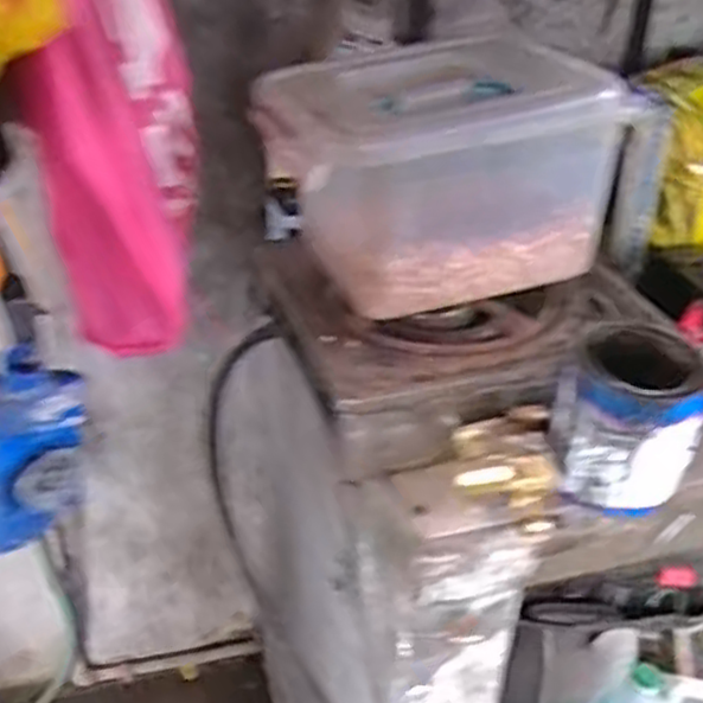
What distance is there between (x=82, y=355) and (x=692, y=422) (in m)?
0.783

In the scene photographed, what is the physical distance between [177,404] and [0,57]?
2.612 feet

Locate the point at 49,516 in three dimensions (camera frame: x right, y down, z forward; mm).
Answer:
(-253, 138, 715)

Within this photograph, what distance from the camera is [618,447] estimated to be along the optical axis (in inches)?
26.24

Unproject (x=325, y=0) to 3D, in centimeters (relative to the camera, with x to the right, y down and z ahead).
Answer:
(-3.1, -41.9, 101.8)

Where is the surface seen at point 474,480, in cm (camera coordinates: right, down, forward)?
(9.6, 10.0, 67.1)

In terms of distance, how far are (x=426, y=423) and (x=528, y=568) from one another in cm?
14.9

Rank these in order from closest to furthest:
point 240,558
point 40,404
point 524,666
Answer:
point 40,404 → point 524,666 → point 240,558

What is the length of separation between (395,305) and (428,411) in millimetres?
93

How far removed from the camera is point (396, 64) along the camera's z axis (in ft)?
2.501

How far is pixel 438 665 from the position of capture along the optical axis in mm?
812

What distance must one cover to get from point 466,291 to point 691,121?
14.60 inches

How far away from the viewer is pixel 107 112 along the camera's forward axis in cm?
55.0

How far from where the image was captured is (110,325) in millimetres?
595

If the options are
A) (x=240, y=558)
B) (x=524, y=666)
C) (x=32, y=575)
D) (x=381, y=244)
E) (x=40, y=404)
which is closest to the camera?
(x=40, y=404)

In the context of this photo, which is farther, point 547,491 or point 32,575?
point 32,575

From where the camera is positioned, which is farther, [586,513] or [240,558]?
[240,558]

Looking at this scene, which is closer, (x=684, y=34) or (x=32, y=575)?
(x=684, y=34)

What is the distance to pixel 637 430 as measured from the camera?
643mm

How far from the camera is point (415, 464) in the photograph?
730 mm

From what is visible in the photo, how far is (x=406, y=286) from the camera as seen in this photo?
702 millimetres

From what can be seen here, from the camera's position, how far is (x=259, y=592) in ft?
4.967

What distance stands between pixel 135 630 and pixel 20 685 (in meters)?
0.221
